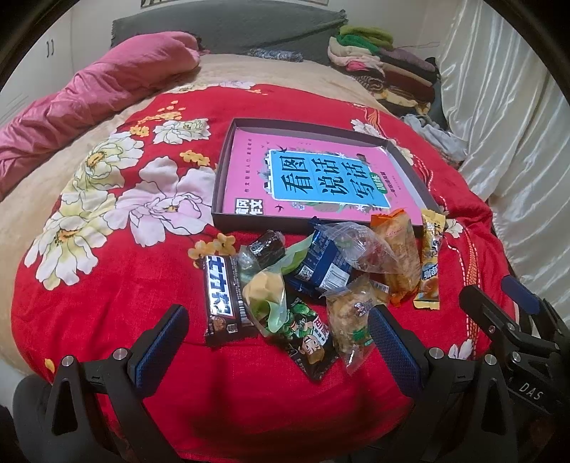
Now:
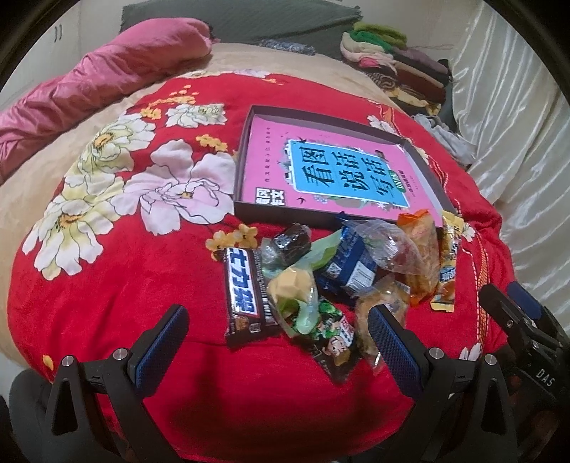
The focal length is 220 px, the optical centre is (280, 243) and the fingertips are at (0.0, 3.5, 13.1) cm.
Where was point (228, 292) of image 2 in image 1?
[207, 296]
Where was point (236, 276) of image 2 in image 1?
[213, 281]
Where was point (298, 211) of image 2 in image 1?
[275, 218]
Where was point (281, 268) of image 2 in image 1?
[256, 272]
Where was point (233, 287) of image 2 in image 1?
[211, 291]
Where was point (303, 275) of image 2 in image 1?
[275, 279]
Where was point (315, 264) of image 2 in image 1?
[286, 267]
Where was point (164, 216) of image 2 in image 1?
[151, 229]
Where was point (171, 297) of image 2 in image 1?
[158, 301]
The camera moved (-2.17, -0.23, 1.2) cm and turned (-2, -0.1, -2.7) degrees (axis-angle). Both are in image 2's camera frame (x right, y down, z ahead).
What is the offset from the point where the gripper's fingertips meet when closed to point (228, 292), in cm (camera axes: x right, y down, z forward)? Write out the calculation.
Match in image 1: (207, 296)
Lens distortion: too large to triangulate
Depth ~ 15.2 cm
Right of the camera ~ -3.7 cm
Down from the camera ~ 3.5 cm
From the fingertips = (right, down, depth) - fingertips = (-3.7, 3.5, 15.2) - (0.0, 3.5, 13.1) = (-3.7, 0.0, 2.1) cm
Is that point where the fingertips would close? no
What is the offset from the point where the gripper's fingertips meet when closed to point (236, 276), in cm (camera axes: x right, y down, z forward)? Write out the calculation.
Match in image 1: (213, 281)
Lens distortion: small
With the camera's turn undone = (213, 281) rotated by (2, 0.1, 2.7) degrees = (212, 270)
Disparity in x = 212 - 236 = -24 px
Pixels from centre = 212 - 280 = -68 px
Depth = (focal length * move right - pixels from centre * move ahead) / disparity = (220 * (-2.17) - (-68) * 1.2) / (-24) = (-477.4 - (-81.6)) / (-24) = -395.8 / (-24) = 16.5 cm
Right of the camera = (x - centre x) * depth / focal length = (236 - 280) * 16.5 / 220 = -3.3 cm
Down from the camera = (y - centre y) * depth / focal length = (276 - 243) * 16.5 / 220 = 2.5 cm
From the fingertips = (right, down, depth) - fingertips = (-3.3, 2.5, 16.5) - (0.0, 3.5, 13.1) = (-3.3, -1.0, 3.4) cm
Is that point where the fingertips would close? no
